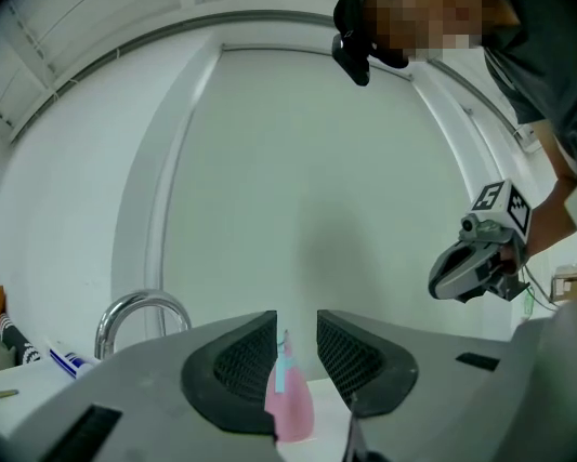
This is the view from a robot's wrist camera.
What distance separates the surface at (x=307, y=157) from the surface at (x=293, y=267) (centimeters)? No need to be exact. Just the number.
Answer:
40
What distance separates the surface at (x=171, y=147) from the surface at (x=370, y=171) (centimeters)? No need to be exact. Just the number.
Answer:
75
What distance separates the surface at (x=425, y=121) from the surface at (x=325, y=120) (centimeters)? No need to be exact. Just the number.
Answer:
69
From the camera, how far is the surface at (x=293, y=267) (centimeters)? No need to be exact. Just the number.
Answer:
48
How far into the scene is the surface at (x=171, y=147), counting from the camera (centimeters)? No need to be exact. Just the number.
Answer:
49
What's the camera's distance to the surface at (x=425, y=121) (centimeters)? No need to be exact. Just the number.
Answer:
69
